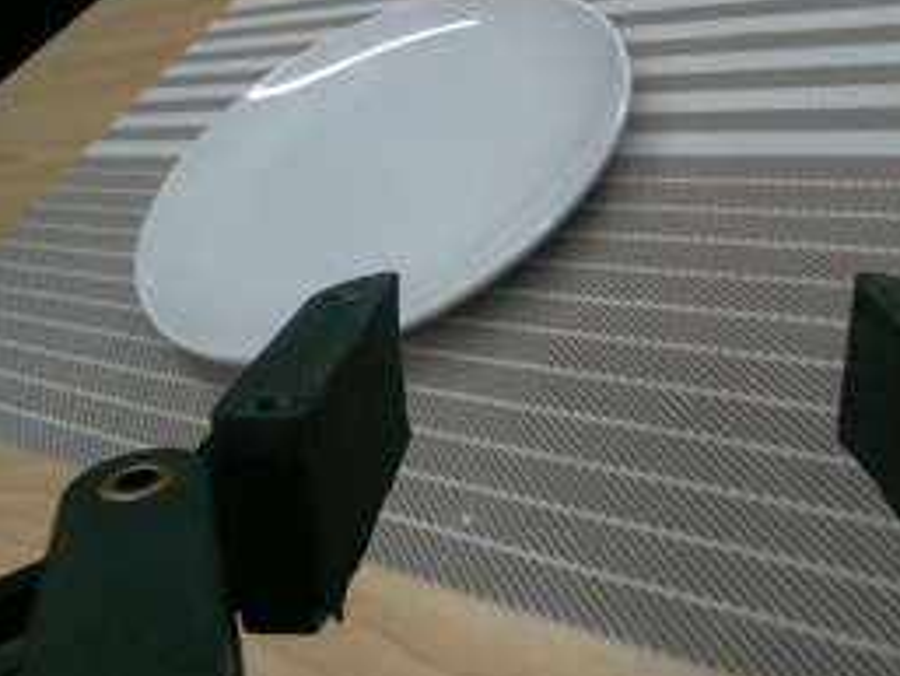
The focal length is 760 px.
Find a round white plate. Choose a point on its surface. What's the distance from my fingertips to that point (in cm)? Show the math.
Where the fingertips would meet: pixel (622, 324), depth ≈ 11.2 cm
Round white plate: pixel (407, 155), depth ≈ 30.7 cm
Ahead = object depth − fingertip depth = 30.7 − 11.2 = 19.5 cm
Right of the fingertips ≈ -7.1 cm
Down from the fingertips ≈ -5.6 cm
Distance = √(ahead² + right² + down²) = √(19.5² + (-7.1)² + (-5.6)²) = 21.5 cm
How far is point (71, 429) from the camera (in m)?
0.271
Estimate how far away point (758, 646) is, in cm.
15.5
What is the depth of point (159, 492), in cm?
6.4
